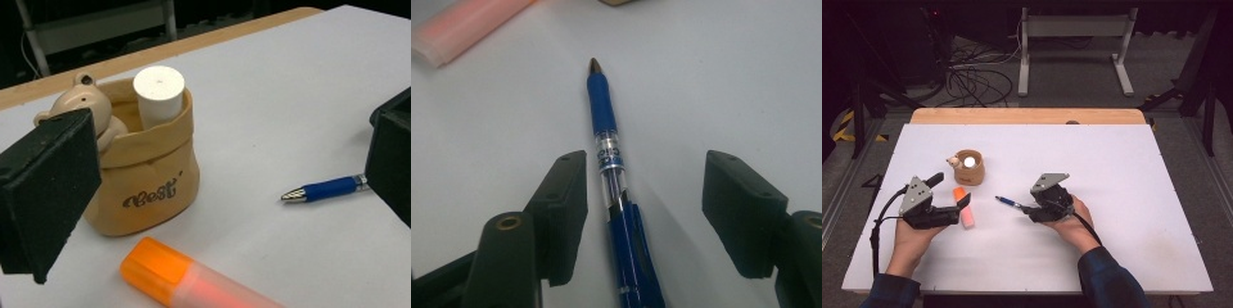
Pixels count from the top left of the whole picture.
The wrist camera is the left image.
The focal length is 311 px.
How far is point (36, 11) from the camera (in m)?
1.683
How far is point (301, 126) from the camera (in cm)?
29.5
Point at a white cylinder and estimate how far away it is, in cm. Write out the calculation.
Location: (158, 94)
Edge pixels: (154, 65), (168, 121)
Size in pixels = √((168 − 154)² + (121 − 65)²) = 58 px
Actual size ≈ 3.1 cm
Distance = focal length × actual size ÷ size in pixels = 311 × 3.1 ÷ 58 = 16.6 cm
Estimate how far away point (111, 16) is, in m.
1.677
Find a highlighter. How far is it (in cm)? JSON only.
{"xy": [194, 280], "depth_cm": 16.2}
